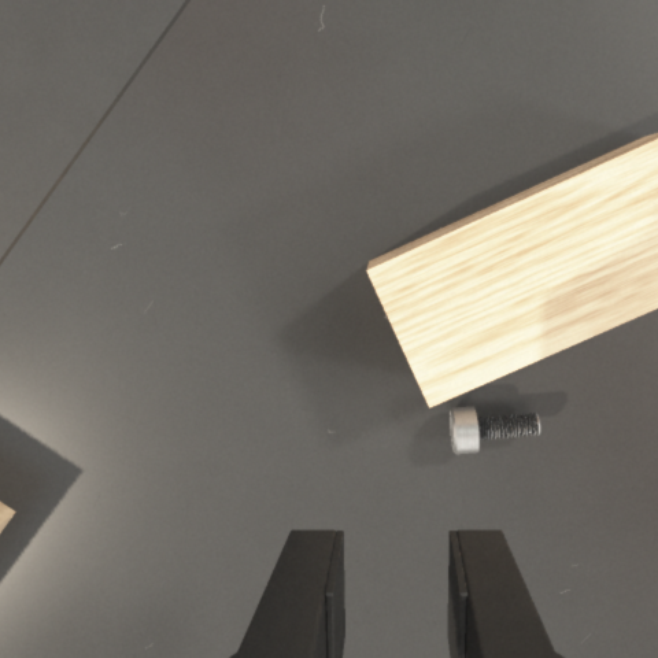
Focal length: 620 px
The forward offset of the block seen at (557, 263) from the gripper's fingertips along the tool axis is 6cm.
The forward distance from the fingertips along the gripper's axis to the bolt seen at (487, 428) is 8cm.
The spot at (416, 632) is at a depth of 23cm.
